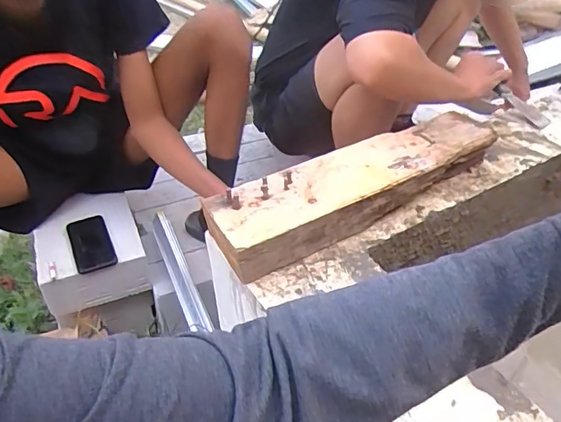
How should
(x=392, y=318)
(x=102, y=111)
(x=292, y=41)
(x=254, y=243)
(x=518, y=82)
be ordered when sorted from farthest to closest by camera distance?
1. (x=518, y=82)
2. (x=292, y=41)
3. (x=102, y=111)
4. (x=254, y=243)
5. (x=392, y=318)

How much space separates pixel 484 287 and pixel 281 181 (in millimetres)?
417

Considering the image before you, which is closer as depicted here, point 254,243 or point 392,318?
point 392,318

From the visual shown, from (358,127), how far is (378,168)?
0.293m

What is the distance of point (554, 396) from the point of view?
696 millimetres

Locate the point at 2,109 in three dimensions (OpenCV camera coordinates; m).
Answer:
(-0.554, -0.201, 0.929)

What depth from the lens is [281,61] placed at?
46.86 inches

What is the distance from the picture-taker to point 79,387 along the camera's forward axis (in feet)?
0.769

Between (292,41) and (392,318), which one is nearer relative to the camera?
(392,318)

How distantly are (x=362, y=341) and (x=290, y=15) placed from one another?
3.272ft

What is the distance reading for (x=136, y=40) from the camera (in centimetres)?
108.1

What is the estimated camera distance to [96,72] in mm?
919

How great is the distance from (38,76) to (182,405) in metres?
0.861

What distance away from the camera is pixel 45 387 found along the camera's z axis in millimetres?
227

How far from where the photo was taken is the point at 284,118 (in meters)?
1.227

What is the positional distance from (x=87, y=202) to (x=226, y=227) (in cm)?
64.5

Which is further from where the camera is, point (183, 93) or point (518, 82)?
point (518, 82)

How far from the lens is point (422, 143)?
74.7 cm

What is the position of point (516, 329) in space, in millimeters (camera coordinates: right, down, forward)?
(146, 74, 289)

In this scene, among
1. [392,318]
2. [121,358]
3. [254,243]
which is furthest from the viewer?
[254,243]

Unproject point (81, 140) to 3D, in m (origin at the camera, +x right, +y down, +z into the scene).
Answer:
(-0.430, -0.153, 1.004)

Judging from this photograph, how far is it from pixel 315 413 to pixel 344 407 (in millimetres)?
18

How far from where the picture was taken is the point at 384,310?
0.293 m
